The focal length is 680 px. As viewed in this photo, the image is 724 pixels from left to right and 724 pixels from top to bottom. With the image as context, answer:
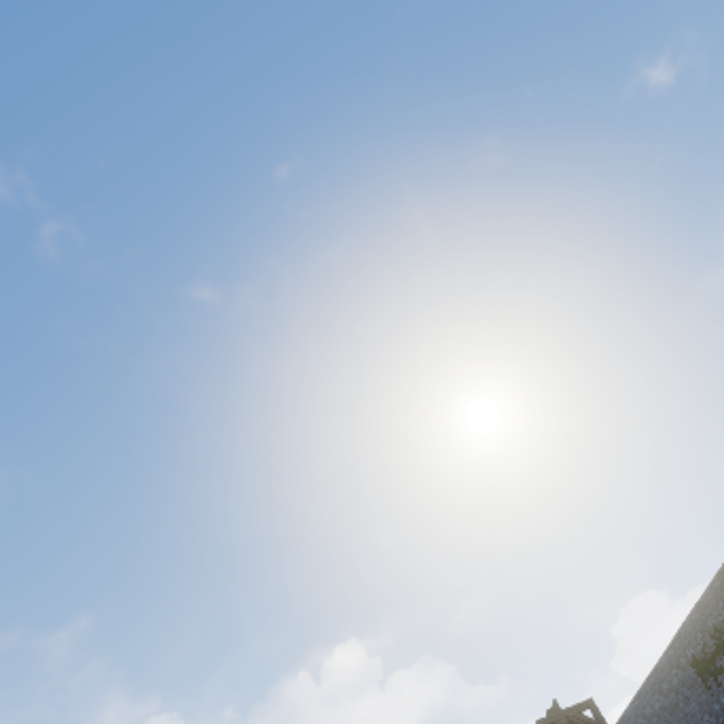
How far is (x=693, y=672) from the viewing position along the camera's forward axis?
19050 millimetres

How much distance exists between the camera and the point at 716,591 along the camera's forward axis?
17885mm

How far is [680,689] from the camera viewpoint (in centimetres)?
1964

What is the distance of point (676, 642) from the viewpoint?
19.6m
